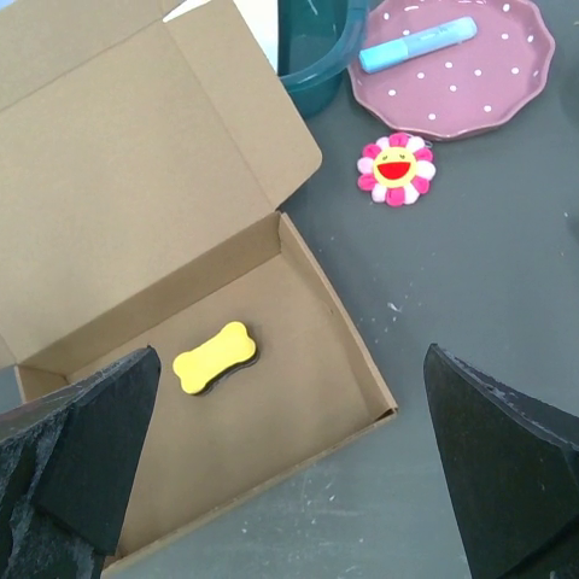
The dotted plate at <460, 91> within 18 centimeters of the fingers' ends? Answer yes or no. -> no
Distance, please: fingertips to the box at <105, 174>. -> about 30.5 centimeters
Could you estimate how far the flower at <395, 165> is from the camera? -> about 43.6 centimeters
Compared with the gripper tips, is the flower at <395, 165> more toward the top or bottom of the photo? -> top
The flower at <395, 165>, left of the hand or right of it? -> right
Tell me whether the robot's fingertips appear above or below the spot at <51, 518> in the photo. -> above
